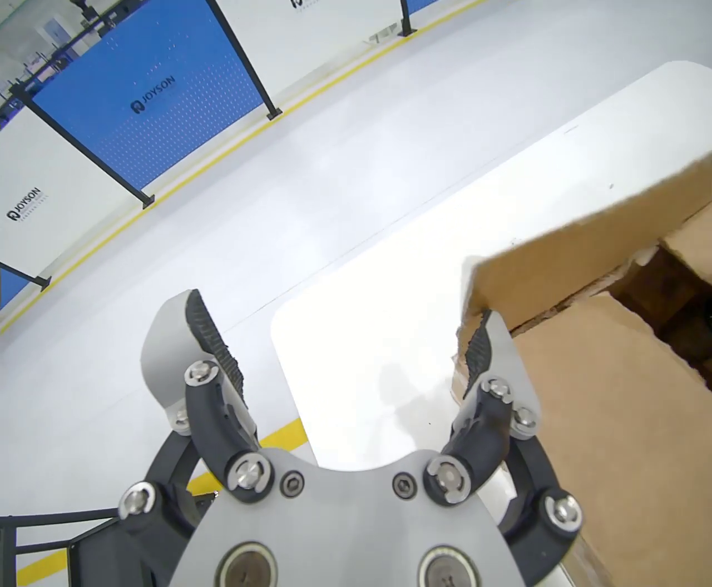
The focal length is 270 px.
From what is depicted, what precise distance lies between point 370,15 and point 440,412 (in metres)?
2.97

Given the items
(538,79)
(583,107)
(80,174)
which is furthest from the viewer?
(80,174)

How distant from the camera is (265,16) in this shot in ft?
5.80

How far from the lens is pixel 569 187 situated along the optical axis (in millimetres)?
392

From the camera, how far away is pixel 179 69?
5.880 feet

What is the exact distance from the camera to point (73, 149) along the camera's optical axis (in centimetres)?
183.2

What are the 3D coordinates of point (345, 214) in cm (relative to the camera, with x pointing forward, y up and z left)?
(146.3, 46.6, 0.2)

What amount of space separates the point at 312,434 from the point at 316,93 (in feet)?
8.80

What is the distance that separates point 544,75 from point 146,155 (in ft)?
9.51

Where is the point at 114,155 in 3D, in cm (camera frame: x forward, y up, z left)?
(198.6, 113.8, 183.1)

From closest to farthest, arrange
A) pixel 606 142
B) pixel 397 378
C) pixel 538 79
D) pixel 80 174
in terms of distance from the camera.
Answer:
pixel 397 378 < pixel 606 142 < pixel 538 79 < pixel 80 174

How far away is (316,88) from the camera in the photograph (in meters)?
2.22

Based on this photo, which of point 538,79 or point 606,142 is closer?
point 606,142

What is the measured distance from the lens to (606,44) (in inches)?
57.66

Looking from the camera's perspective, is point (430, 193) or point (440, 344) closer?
point (440, 344)

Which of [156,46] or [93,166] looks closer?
[156,46]

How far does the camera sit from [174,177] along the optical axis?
2.28 metres

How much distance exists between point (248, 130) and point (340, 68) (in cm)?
95.4

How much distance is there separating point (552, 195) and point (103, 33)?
2686 mm

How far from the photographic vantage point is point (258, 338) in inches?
50.53

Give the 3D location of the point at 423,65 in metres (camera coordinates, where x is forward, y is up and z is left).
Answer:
(1.900, 1.750, -0.578)

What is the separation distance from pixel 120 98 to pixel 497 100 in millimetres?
2542

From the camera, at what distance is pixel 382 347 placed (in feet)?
1.20
